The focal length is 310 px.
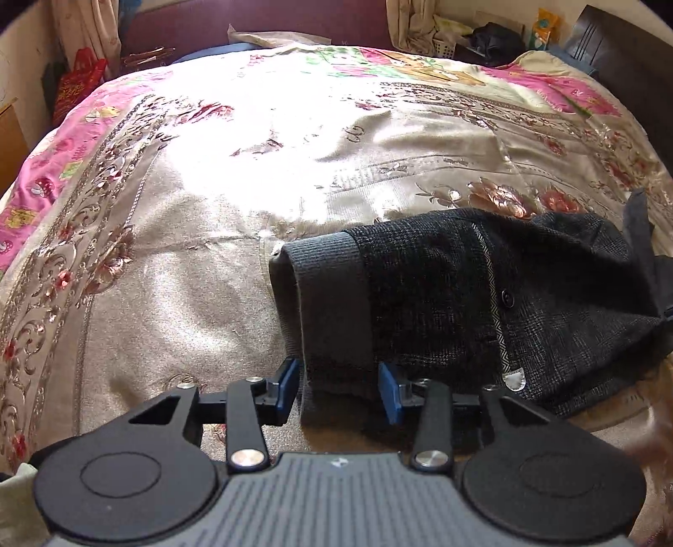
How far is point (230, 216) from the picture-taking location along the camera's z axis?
253 millimetres

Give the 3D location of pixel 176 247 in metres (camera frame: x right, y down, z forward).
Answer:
(-0.136, -0.036, 0.238)

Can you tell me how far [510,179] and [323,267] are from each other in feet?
1.187

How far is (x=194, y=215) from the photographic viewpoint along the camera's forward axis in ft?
0.826

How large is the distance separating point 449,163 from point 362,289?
0.303 m

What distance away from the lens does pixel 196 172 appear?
0.951ft

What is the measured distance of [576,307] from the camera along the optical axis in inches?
9.01

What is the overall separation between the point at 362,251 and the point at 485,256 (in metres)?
0.103

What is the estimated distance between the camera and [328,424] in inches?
7.10

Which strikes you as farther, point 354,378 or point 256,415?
point 354,378

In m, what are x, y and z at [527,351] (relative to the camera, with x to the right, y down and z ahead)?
(0.138, 0.045, 0.197)

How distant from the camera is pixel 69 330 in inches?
7.84

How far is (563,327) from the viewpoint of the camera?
21.3 cm

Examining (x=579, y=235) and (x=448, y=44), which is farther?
(x=448, y=44)

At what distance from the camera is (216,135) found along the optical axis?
0.352 m

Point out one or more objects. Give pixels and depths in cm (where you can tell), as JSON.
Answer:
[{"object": "beige satin bedspread", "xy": [189, 252], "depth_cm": 23.5}, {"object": "red bag", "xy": [78, 92]}, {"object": "laundry basket", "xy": [442, 46], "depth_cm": 140.8}, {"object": "grey ribbed waistband", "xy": [328, 294], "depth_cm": 16.3}]

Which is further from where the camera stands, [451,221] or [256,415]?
[451,221]

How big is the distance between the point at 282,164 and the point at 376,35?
5.926 ft
